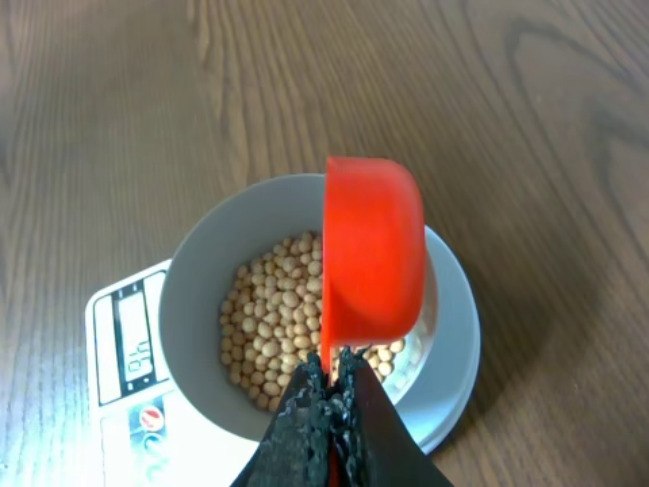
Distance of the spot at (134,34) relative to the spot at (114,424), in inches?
The distance is about 14.1in.
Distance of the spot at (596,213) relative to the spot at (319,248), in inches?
The distance is about 6.9in.
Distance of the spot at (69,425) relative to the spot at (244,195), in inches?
The distance is about 7.1in.
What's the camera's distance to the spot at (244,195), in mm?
It's roughly 211mm from the lens.
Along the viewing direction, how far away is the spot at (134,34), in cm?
The camera is 41.9cm from the spot at (134,34).
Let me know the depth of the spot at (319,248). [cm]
The depth is 22.8cm.
